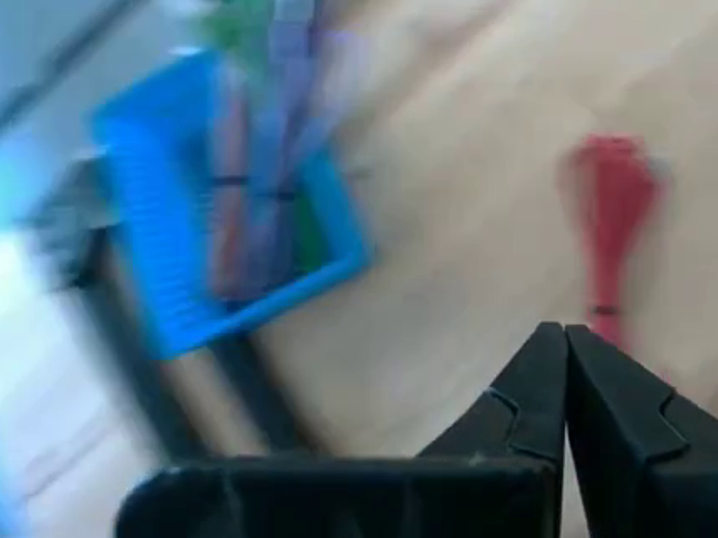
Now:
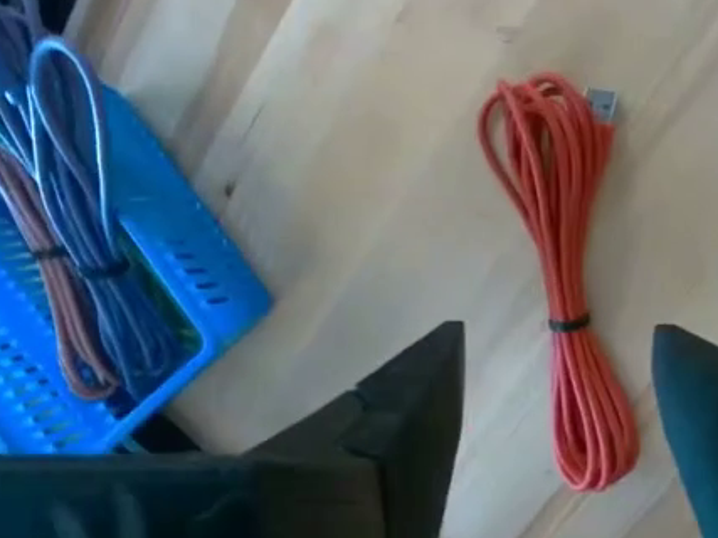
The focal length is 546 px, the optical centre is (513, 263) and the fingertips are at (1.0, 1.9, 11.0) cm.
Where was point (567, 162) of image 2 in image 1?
[625, 198]
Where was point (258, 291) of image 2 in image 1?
[370, 245]
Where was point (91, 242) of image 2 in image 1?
[278, 174]
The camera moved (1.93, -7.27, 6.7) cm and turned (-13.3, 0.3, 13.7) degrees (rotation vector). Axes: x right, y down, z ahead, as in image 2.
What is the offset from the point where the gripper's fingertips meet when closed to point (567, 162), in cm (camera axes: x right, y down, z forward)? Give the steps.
In image 1: (625, 198)
Lens distortion: small
With the camera's turn undone = (625, 198) rotated by (13.3, -0.3, -13.7) degrees = (593, 38)
Disparity in y = 38 - 162 = -124 px
Pixels from centre = 38 - 263 = -225 px
Depth = (focal length * move down - pixels from centre * move ahead) / disparity = (546 * (-7.27) - (-225) * 6.7) / (-124) = (-3969.42 - (-1507.5)) / (-124) = -2461.92 / (-124) = 19.9 cm
Right of the camera = (x - centre x) * depth / focal length = (567 - 513) * 19.9 / 546 = 2.0 cm
Down from the camera = (y - centre y) * depth / focal length = (162 - 263) * 19.9 / 546 = -3.7 cm
From the fingertips = (right, down, depth) - fingertips = (2.0, -3.7, 19.9) - (1.0, 1.9, 11.0) = (1.0, -5.6, 8.9) cm
Between the fingers? no
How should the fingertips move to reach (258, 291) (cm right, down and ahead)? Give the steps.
In image 1: (370, 245)
Lens distortion: small
With the camera's turn undone = (370, 245) rotated by (13.3, -0.3, -13.7) degrees = (347, 152)
Disparity in y = 152 - 291 = -139 px
Pixels from centre = 152 - 263 = -111 px
Depth = (focal length * move down - pixels from centre * move ahead) / disparity = (546 * (-7.27) - (-111) * 6.7) / (-139) = (-3969.42 - (-743.7)) / (-139) = -3225.72 / (-139) = 23.2 cm
Right of the camera = (x - centre x) * depth / focal length = (258 - 513) * 23.2 / 546 = -10.8 cm
Down from the camera = (y - centre y) * depth / focal length = (291 - 263) * 23.2 / 546 = 1.2 cm
From the fingertips = (right, down, depth) - fingertips = (-10.8, 1.2, 23.2) - (1.0, 1.9, 11.0) = (-11.8, -0.7, 12.2) cm
Between the fingers? no
